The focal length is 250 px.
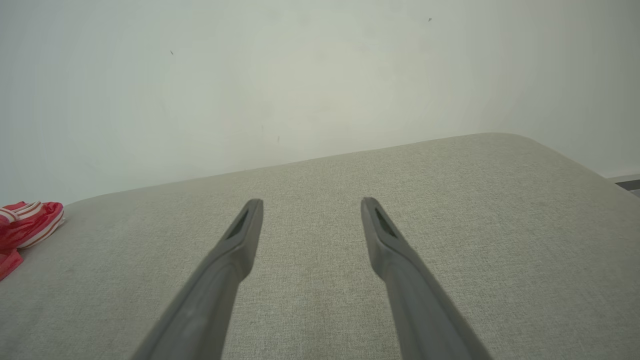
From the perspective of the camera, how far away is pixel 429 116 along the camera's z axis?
0.613m

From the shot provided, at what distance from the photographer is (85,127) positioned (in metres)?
0.649

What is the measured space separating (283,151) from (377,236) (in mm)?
614

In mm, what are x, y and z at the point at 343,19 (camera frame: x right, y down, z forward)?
(47, -381, 513)

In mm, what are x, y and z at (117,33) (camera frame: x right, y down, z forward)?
(-464, -377, 532)

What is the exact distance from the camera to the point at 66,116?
63.3 centimetres

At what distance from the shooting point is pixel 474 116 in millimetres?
610

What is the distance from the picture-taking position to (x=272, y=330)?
0.210 m

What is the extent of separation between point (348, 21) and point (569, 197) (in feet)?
1.649

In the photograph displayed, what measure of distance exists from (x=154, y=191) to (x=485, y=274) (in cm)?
56.2

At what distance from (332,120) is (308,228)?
0.404 m

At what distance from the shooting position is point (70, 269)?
317mm

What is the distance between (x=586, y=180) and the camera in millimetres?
303

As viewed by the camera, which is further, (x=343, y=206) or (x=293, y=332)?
(x=343, y=206)

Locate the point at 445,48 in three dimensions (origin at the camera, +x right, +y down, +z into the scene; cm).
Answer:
(27.6, -33.4, 53.5)

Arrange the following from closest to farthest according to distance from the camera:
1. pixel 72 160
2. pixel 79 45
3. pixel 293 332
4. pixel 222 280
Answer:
pixel 222 280, pixel 293 332, pixel 79 45, pixel 72 160

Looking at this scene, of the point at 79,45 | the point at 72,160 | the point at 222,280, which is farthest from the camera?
the point at 72,160

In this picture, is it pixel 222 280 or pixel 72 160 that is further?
pixel 72 160

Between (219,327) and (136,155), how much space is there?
2.670 feet

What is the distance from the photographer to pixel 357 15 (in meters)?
0.508

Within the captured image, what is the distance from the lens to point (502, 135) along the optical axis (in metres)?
0.473

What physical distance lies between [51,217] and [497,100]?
979mm
